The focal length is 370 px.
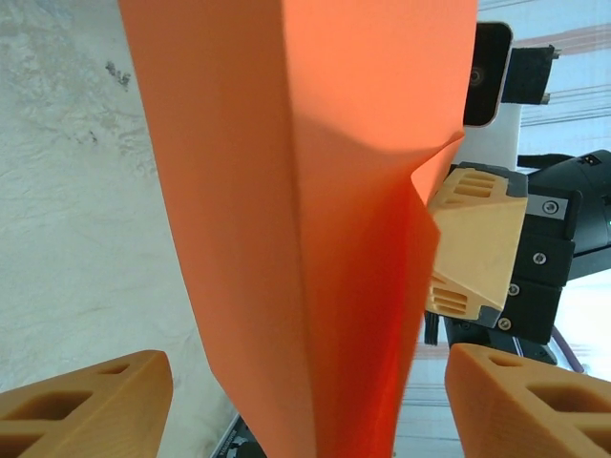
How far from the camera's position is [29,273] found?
0.800ft

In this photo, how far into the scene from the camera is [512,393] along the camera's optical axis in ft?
0.217

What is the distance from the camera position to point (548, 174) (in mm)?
212

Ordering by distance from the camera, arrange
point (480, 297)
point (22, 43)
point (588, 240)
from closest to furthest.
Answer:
1. point (480, 297)
2. point (588, 240)
3. point (22, 43)

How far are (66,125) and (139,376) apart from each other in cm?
27.0

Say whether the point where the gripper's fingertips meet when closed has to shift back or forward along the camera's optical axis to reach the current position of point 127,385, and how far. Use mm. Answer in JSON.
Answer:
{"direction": "back", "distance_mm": 20}

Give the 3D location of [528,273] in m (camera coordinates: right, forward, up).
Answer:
(0.095, 0.155, -0.020)

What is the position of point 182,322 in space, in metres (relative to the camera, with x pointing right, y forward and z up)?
(-0.132, 0.412, -0.106)

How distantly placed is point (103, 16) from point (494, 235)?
37.0 cm

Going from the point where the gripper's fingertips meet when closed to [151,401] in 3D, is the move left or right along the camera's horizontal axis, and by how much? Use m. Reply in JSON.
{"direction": "left", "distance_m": 0.035}

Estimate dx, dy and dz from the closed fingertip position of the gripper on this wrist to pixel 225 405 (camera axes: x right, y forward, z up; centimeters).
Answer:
(-10.2, 39.9, -20.5)

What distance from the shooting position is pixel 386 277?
77 millimetres

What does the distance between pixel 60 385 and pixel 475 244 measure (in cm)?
10.3

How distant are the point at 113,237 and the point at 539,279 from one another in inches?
12.23

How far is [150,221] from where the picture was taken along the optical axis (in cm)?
37.1

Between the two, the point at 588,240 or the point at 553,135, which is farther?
the point at 553,135

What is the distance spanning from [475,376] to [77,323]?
0.289 m

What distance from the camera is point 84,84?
30.0cm

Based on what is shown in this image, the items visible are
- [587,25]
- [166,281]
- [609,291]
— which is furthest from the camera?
[609,291]

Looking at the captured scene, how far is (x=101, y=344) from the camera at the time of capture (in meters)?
0.298

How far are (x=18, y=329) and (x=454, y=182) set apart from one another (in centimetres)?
26.8

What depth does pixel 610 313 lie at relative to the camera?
63.6 cm

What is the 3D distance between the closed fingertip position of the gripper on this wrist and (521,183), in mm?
93

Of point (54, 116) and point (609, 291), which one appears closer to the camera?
point (54, 116)

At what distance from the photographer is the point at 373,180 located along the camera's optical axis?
2.72 inches

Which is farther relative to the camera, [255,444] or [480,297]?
[255,444]

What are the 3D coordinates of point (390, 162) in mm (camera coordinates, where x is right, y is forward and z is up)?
(18, 73, 13)
